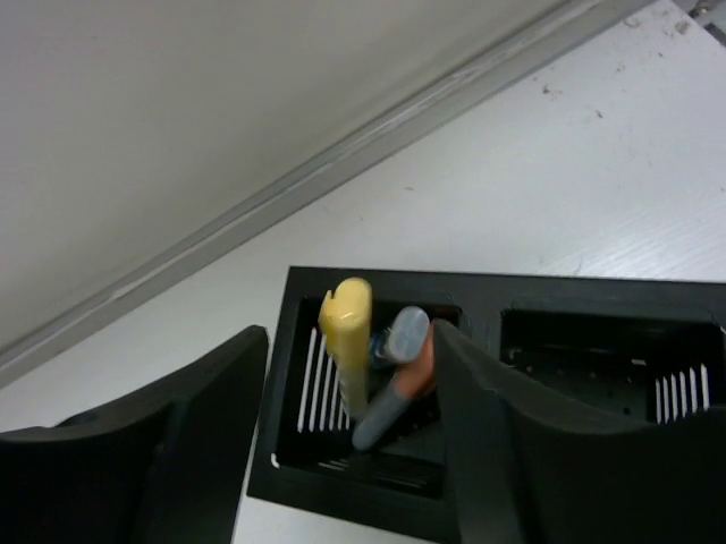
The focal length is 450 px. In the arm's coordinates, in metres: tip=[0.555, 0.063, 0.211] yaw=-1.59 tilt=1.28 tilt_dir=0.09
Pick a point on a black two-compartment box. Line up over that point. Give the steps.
Black two-compartment box: at (666, 379)
Where the gripper would land: (394, 362)
Offset right in the image ≈ 0.118 m
Offset up in the image ≈ -0.005 m
Image right, in the arm's axes = (cos(yaw), sin(yaw)) = (cos(-1.59), sin(-1.59)) = (-0.019, -1.000)
Image up, in the arm's axes = (-sin(yaw), cos(yaw)) = (1.000, -0.019)
Move = offset right · image right + offset up · image up = 0.118 · (-0.019, -1.000) + (-0.005) · (1.000, -0.019) = (-0.007, -0.118) m
Target = tip + move = (0.555, 0.063) + (-0.007, -0.118) = (0.548, -0.055) m
Distance to move = √((-0.007)² + (-0.118)²) = 0.118 m
Lined up before moving (within 0.02 m)? 0.118 ≥ 0.02, so no
